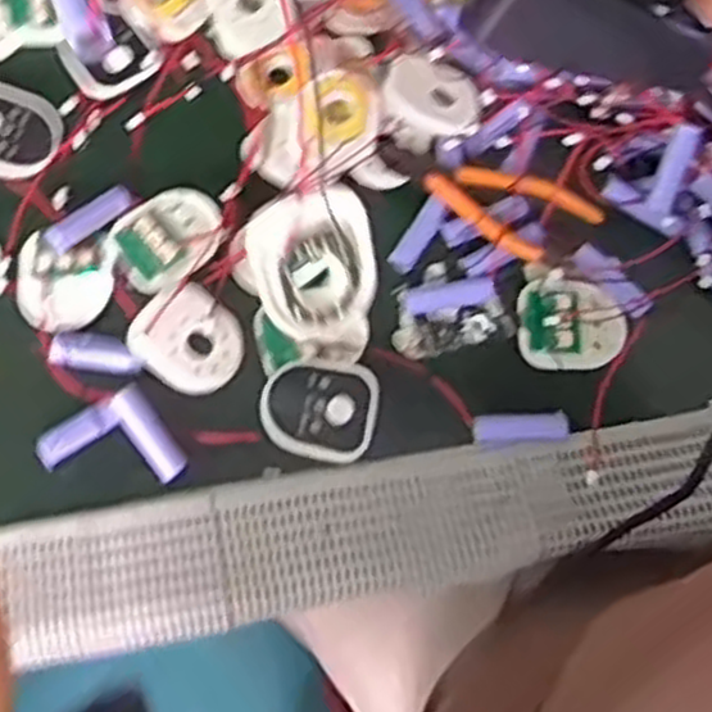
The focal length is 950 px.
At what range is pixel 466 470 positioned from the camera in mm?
497

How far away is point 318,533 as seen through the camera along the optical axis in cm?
48.7

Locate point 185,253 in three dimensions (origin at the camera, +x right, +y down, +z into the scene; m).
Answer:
(-0.094, -0.056, 0.514)

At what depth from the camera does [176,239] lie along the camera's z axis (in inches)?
20.20

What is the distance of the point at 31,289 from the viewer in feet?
1.65

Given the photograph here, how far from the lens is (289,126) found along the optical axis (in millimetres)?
539

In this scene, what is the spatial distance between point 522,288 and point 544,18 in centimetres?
29.2

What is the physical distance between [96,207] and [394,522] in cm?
23.2

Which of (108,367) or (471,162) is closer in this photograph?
(108,367)

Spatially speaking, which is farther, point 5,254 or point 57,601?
point 5,254

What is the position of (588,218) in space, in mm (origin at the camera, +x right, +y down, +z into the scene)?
(132, -79, 540)

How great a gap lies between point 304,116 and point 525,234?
0.473 ft

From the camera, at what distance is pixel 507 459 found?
0.50m

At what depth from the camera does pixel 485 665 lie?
540mm

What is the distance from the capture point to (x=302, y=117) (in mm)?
540

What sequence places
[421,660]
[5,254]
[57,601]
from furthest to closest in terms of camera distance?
[421,660] > [5,254] > [57,601]

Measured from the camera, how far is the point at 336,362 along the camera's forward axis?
0.50 m

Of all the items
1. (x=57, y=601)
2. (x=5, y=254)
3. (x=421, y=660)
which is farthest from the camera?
(x=421, y=660)

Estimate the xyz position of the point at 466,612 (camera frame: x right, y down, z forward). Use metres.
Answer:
(0.066, 0.154, 0.596)

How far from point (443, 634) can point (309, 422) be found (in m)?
0.19

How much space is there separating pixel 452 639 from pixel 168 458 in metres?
0.23

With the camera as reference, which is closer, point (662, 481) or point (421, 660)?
point (662, 481)

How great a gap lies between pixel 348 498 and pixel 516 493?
0.09 m
